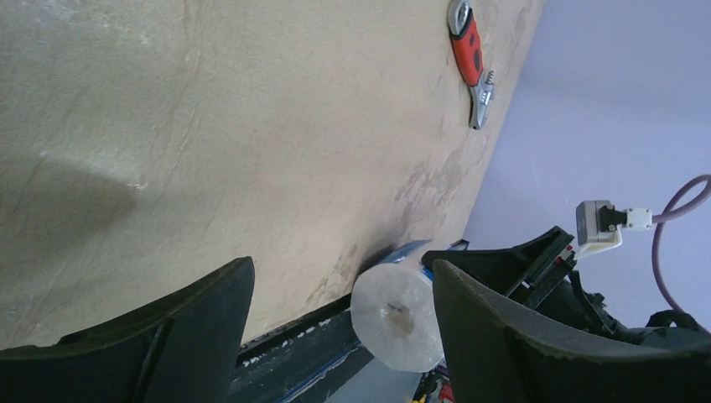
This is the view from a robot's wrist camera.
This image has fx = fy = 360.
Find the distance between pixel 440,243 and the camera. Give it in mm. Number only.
616
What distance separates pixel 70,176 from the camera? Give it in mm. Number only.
124
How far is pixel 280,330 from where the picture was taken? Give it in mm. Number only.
280
